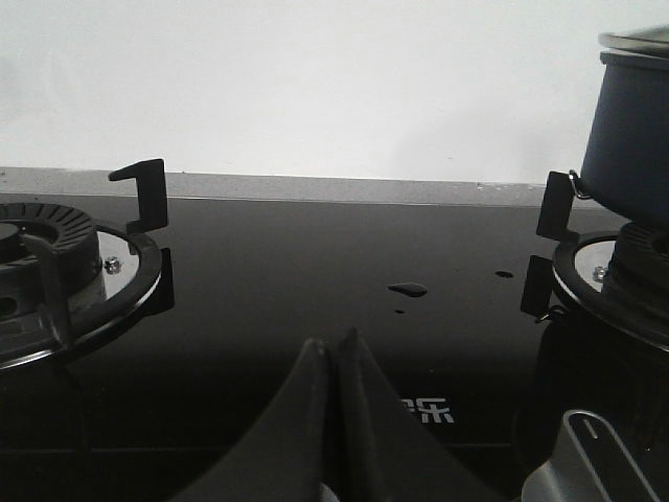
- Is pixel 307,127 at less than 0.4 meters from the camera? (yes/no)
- No.
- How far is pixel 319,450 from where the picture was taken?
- 0.068 meters, roughly.
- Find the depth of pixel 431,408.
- Somewhere near 0.228 meters.
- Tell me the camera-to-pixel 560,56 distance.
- Close to 0.529 meters.
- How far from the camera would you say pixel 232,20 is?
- It's about 0.493 meters away.
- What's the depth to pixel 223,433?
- Maybe 0.210 meters.
